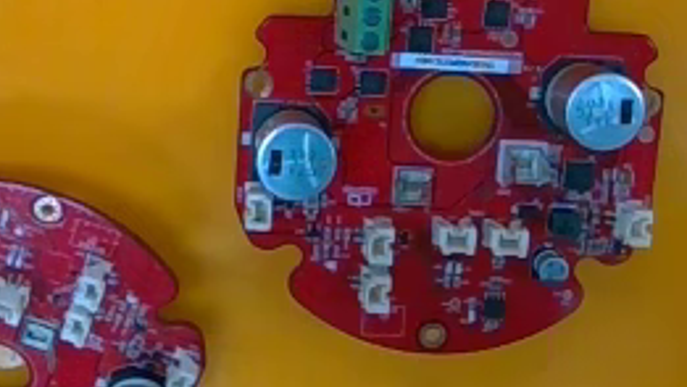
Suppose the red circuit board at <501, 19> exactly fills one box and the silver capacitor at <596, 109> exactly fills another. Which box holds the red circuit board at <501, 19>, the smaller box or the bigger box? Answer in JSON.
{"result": "the bigger box"}
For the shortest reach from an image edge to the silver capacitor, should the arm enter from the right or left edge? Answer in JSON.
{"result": "right"}
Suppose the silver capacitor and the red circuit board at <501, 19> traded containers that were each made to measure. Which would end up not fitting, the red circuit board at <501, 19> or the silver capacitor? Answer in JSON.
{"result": "the red circuit board"}
